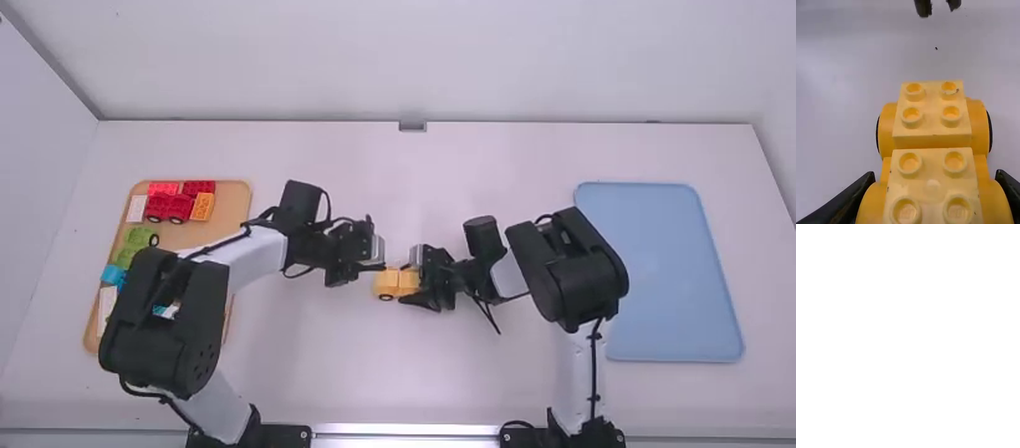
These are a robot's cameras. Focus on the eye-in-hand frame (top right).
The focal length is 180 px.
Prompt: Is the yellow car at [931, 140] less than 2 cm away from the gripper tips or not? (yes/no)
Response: no

